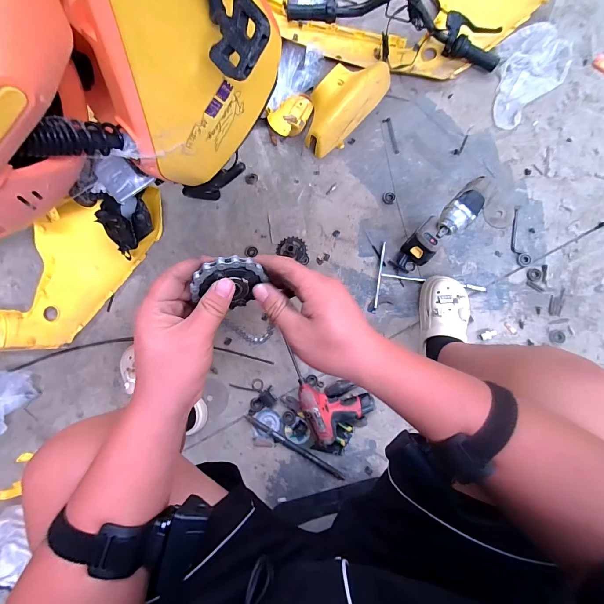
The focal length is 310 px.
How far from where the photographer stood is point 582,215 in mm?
902

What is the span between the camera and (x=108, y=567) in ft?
0.797

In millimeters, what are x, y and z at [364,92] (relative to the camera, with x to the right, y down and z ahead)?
(169, -564, 842)

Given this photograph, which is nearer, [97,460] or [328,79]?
[97,460]

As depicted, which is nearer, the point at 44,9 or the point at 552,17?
the point at 44,9

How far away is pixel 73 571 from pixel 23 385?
2.792 feet

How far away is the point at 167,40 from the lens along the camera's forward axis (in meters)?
0.407

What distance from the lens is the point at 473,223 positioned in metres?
0.903

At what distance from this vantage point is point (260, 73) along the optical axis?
559 mm

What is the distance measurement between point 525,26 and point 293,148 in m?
0.780

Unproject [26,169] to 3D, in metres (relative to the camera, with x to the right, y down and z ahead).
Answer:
(-0.384, -0.184, 0.435)

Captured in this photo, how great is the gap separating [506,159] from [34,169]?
111.6 cm

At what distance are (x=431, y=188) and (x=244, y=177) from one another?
0.550m

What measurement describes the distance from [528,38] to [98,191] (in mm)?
1265

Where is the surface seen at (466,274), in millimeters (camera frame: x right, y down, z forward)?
(466, -79, 885)

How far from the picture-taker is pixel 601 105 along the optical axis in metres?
0.943

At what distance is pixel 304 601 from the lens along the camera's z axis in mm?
264

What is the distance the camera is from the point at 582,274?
888 millimetres

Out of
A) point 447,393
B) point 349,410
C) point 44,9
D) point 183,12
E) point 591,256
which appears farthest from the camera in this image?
point 591,256

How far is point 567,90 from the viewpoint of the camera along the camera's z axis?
0.943 metres

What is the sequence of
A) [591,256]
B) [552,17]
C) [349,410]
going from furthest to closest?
[552,17] > [591,256] > [349,410]

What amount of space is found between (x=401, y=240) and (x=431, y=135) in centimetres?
34.5

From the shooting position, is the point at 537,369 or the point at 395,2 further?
the point at 395,2
